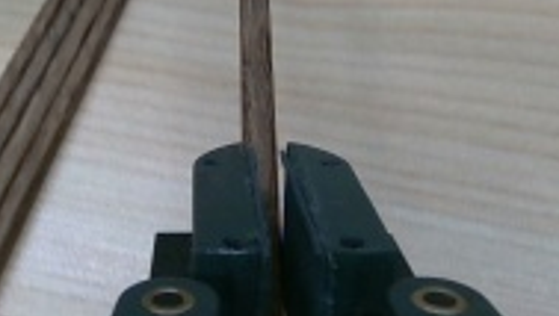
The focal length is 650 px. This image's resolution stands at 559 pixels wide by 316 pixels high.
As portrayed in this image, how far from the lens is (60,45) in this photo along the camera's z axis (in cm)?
16.9

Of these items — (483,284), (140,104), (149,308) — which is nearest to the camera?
(149,308)

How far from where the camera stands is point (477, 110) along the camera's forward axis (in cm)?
16.4

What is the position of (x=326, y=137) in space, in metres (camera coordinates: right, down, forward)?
(0.011, -0.005, 0.160)

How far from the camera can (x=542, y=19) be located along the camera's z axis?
6.99 inches

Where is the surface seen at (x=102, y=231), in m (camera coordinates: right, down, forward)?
(-0.042, 0.017, 0.148)

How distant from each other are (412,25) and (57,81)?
0.10 metres

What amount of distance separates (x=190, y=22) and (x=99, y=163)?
49 mm

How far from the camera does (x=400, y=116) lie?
16.3 centimetres

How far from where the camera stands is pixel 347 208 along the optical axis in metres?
0.09

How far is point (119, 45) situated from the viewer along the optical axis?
0.567 ft

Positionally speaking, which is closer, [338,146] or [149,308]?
[149,308]

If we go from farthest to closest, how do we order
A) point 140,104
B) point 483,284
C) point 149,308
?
point 140,104, point 483,284, point 149,308

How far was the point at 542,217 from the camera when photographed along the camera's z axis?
15.1 centimetres

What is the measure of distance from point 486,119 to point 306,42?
49 millimetres

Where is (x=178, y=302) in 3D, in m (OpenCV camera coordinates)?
(-0.011, 0.016, 0.070)

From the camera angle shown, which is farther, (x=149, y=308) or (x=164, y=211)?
(x=164, y=211)

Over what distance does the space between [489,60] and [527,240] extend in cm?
4.9

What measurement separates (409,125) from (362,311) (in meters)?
0.09

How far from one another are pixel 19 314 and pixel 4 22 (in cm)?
8.6

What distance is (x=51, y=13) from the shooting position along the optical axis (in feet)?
0.57

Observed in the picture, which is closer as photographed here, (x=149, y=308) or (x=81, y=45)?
(x=149, y=308)

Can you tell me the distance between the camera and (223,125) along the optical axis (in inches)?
6.37
